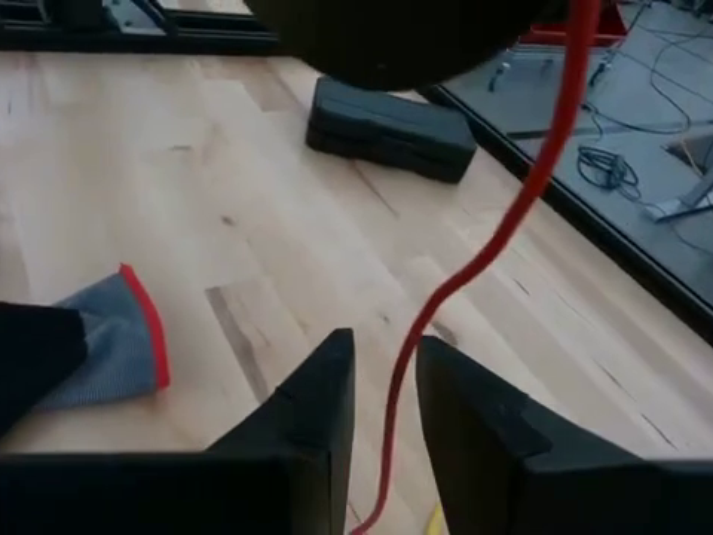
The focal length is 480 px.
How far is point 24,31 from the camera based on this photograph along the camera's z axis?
42.1 centimetres

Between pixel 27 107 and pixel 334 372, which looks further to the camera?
pixel 27 107

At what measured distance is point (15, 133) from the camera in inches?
13.73

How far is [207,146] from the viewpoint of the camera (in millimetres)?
403

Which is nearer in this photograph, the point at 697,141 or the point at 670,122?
the point at 697,141

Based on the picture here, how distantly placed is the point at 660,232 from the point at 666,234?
30 millimetres

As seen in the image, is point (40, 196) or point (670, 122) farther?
point (670, 122)

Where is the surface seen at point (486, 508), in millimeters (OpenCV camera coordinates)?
(19, 35, 69)

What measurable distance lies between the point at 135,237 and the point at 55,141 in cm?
12.0

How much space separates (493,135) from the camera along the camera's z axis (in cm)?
52.9

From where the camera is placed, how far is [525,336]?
34.3 centimetres

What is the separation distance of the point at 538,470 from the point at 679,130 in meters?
3.935

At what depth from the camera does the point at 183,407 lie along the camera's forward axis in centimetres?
23.8

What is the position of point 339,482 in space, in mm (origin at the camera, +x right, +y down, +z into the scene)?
(-3, 34, 75)

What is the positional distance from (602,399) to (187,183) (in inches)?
13.04

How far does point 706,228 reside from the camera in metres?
2.303

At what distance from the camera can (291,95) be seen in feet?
1.671

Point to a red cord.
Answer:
[461, 275]
